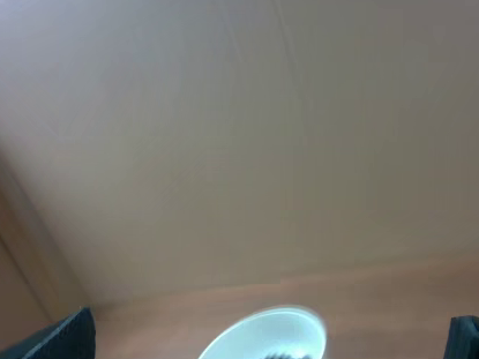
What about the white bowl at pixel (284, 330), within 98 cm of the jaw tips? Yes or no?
Yes.
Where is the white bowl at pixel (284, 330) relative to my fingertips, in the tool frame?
Right by 0.8 cm, then down by 29.5 cm, then forward by 30.3 cm.
